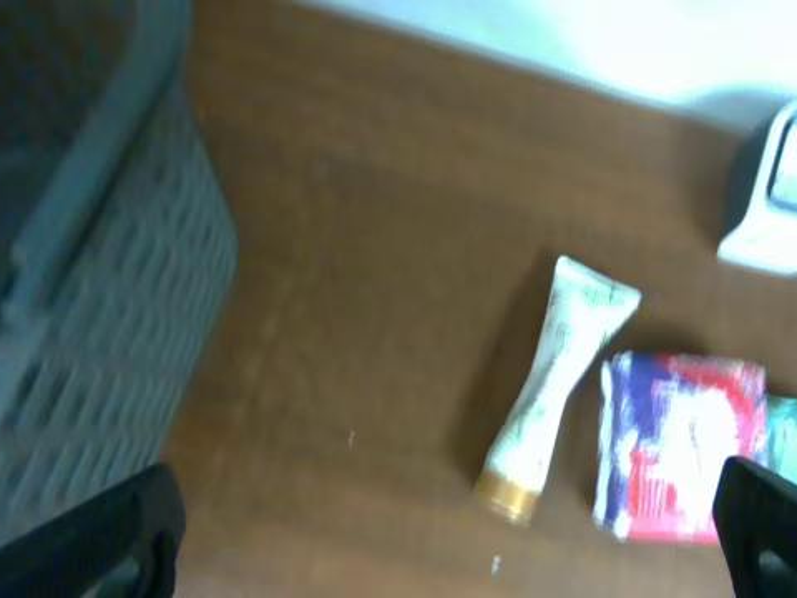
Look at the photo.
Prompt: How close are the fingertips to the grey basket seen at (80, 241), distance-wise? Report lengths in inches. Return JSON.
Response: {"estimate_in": 6.5}

